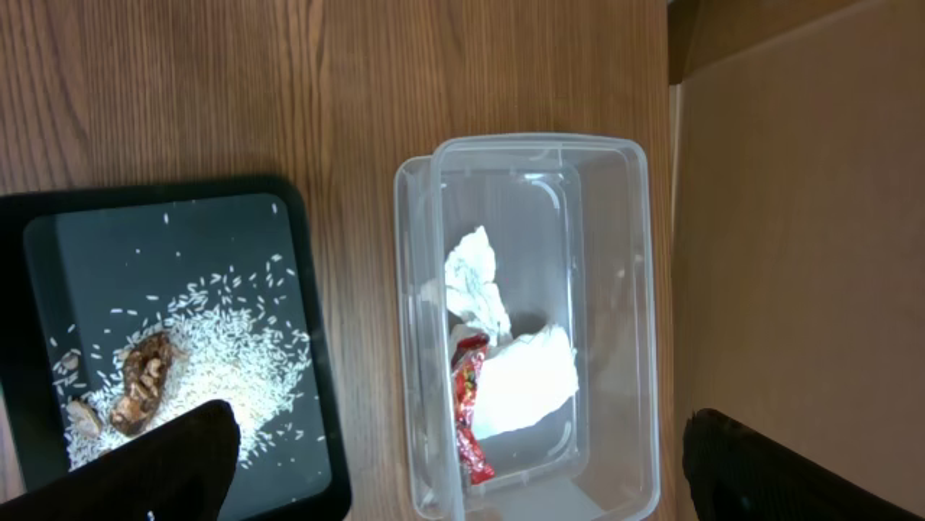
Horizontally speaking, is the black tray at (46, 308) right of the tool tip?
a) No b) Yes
a
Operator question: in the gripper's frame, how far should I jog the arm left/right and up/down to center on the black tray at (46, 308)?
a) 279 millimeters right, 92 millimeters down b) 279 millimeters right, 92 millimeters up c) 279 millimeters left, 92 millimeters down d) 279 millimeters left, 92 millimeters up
c
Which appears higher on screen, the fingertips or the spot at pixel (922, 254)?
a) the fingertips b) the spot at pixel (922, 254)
b
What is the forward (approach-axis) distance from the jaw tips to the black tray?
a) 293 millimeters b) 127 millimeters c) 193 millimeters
c
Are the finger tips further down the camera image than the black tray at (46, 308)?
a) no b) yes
b
